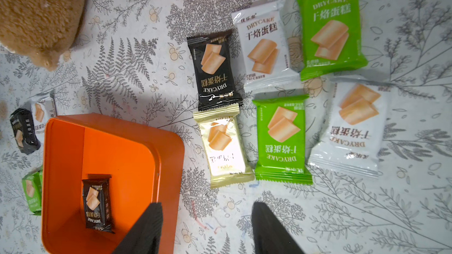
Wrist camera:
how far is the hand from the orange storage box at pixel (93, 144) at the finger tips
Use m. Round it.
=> 0.27 meters
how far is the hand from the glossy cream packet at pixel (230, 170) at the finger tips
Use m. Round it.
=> 0.11 meters
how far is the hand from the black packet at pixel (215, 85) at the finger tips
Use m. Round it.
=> 0.13 meters
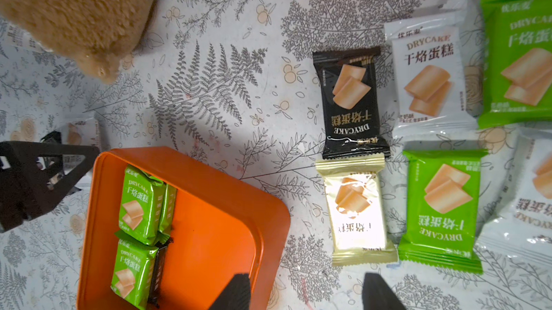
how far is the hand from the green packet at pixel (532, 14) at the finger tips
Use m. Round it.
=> 0.20 meters
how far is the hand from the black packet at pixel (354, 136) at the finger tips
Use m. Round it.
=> 0.11 meters
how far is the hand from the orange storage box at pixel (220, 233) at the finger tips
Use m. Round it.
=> 0.18 meters
